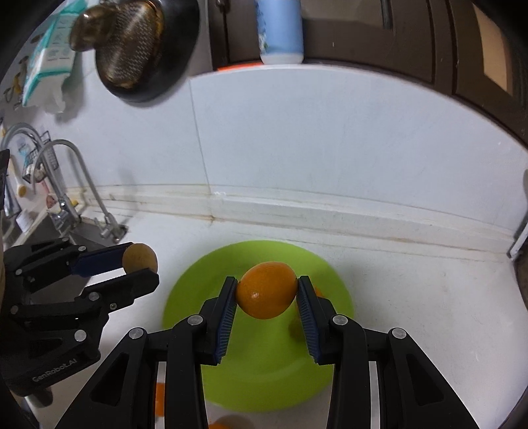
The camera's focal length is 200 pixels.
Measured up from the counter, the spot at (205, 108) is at 19 cm.
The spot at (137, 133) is 17 cm above the counter.
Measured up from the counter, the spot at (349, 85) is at 22 cm.
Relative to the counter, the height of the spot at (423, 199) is 8 cm.
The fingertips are 11 cm off the counter.
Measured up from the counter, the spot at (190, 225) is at 0 cm.
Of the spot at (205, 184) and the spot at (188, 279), the spot at (188, 279) is lower.
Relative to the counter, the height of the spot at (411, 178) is 11 cm.
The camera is 23 cm above the counter.
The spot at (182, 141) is 14 cm above the counter.
